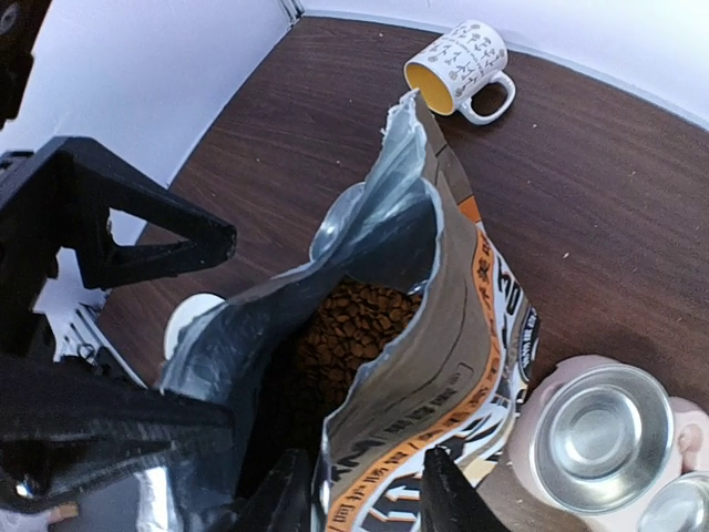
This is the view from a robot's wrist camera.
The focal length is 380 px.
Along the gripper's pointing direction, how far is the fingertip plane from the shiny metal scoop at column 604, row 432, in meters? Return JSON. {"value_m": 0.133}
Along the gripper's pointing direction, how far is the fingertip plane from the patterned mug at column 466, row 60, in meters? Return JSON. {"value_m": 0.402}
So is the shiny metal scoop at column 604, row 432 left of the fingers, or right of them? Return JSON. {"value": "right"}
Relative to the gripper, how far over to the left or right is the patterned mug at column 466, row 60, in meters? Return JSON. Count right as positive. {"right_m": 0.127}
